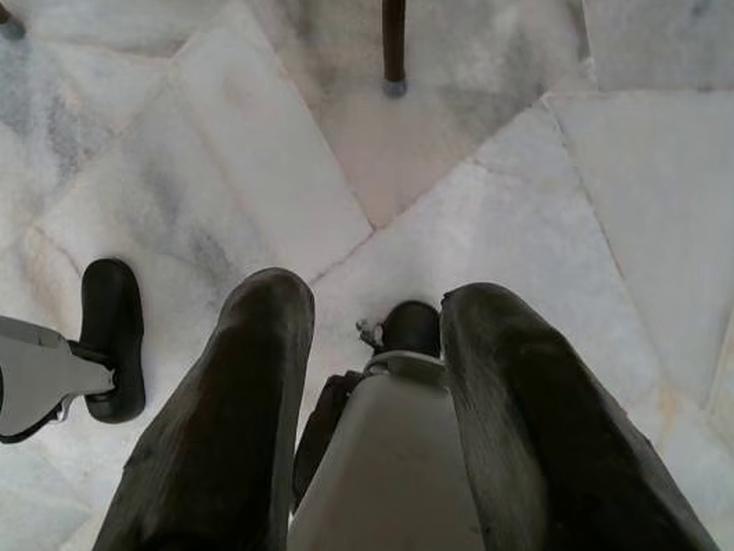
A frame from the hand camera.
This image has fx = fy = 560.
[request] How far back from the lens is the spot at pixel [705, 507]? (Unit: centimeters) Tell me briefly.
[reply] Roughly 63.9 cm from the viewpoint.
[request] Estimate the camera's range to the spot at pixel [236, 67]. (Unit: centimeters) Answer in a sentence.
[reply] It's roughly 63.6 cm from the lens.
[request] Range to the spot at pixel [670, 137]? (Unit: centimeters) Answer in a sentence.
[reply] The camera is 61.2 cm from the spot at pixel [670, 137].
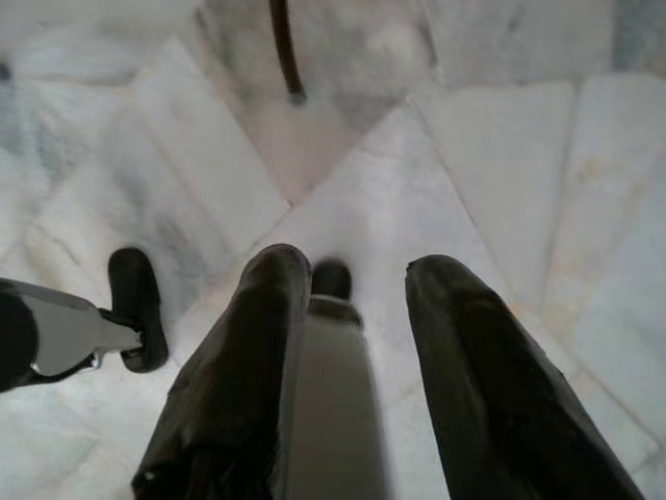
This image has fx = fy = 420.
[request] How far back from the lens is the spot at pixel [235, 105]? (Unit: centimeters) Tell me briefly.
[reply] Roughly 63.1 cm from the viewpoint.
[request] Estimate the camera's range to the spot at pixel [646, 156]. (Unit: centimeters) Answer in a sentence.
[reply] It's roughly 61.0 cm from the lens.
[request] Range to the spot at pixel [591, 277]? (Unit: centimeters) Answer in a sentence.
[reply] The camera is 62.4 cm from the spot at pixel [591, 277].
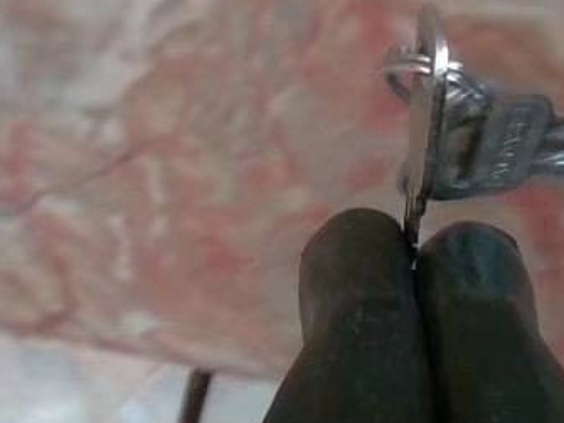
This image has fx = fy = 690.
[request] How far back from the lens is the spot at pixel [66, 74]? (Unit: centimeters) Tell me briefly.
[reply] Roughly 32.6 cm from the viewpoint.
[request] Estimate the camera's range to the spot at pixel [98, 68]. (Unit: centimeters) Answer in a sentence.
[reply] It's roughly 31.6 cm from the lens.
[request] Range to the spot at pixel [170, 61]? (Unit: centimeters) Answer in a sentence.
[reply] The camera is 30.1 cm from the spot at pixel [170, 61].
